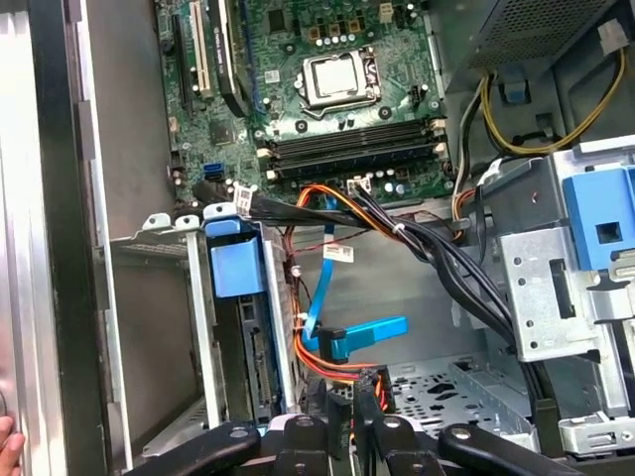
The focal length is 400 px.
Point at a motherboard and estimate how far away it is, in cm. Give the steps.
Location: (292, 94)
Edges: (167, 103), (442, 103)
Apparent size = 442 − 167 = 275 px
Real size ≈ 24.7 cm
Depth = focal length × real size / apparent size = 400 × 24.7 / 275 = 35.9 cm
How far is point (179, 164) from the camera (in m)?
0.344
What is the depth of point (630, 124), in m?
0.272
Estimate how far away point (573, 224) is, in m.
0.185
